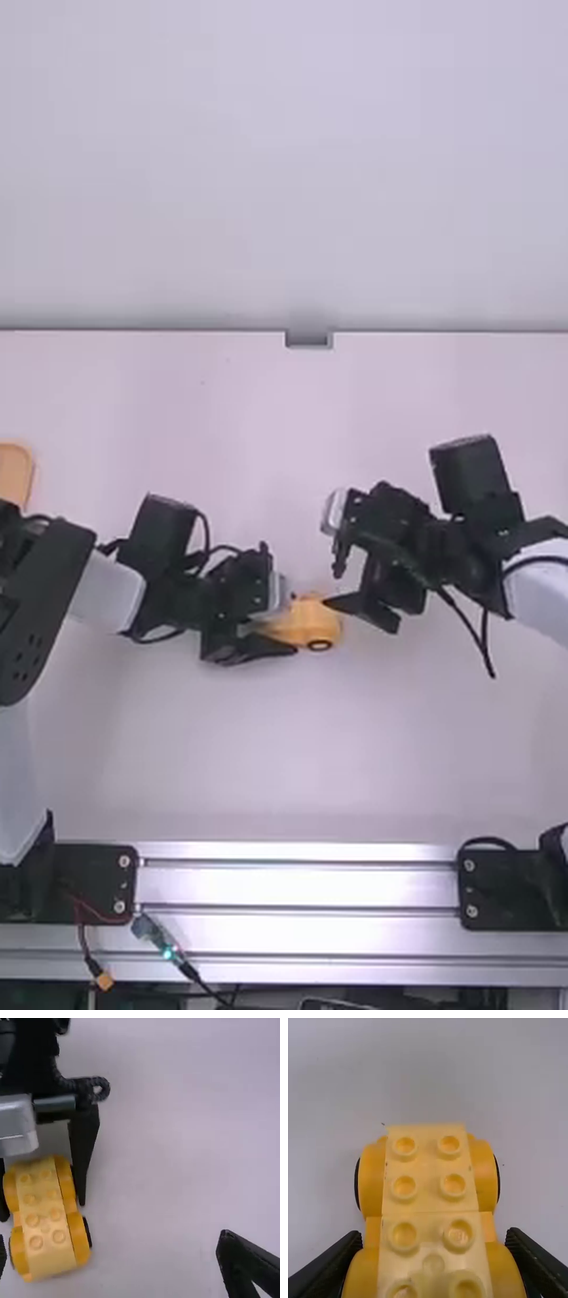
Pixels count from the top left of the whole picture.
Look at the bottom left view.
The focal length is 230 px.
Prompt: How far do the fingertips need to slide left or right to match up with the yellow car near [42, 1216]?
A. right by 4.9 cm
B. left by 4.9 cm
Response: B

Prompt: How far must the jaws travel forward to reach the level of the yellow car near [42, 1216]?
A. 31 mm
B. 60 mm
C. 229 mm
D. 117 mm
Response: B

